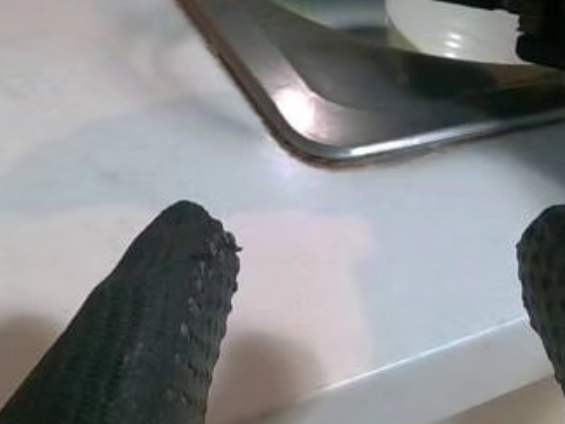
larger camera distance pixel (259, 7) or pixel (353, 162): Pixel (259, 7)
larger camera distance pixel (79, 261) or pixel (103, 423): Pixel (79, 261)
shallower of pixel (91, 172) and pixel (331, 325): Pixel (331, 325)
